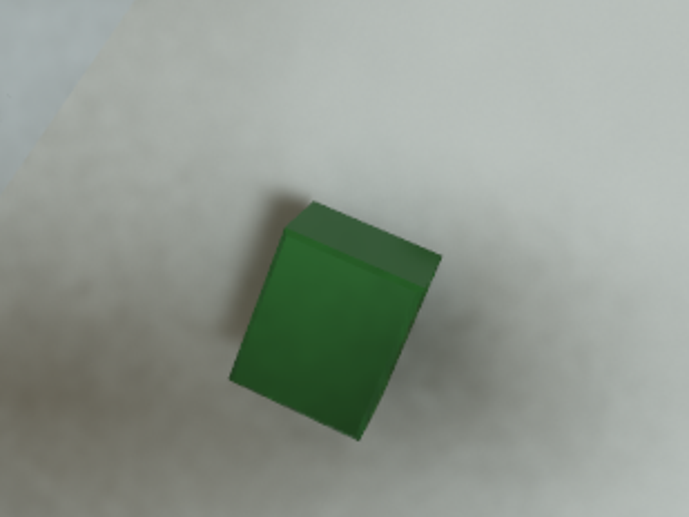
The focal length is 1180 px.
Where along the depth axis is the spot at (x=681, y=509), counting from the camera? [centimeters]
Approximately 23.6 cm
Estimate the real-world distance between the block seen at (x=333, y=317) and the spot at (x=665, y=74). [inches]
Approximately 2.9 in
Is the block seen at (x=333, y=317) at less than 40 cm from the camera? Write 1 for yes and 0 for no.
1
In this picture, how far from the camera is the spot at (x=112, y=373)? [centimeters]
Approximately 25.7 cm
